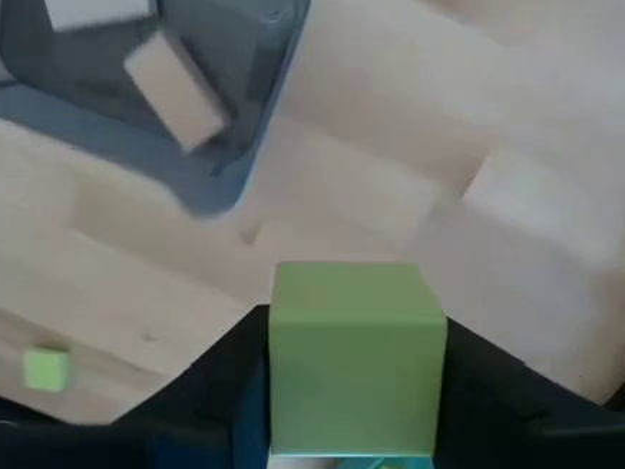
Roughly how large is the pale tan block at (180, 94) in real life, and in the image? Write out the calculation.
Physical span ≈ 6.3 cm
Edges: (143, 44), (211, 137)
Span in the image = √((211 − 143)² + (137 − 44)²) = 115 px
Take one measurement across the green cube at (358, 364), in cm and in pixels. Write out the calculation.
Physical span ≈ 4.0 cm
Edges: (358, 264), (358, 455)
Span in the image = 455 − 264 = 191 px
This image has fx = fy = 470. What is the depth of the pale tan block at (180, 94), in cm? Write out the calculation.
Depth = focal length × physical span / span in the image = 470 × 6.3 / 115 = 25.7 cm
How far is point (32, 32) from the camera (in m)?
0.294
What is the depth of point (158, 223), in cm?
33.9
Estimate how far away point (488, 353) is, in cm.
7.6
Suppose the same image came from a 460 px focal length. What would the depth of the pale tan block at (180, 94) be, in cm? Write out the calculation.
Depth = focal length × physical span / span in the image = 460 × 6.3 / 115 = 25.2 cm
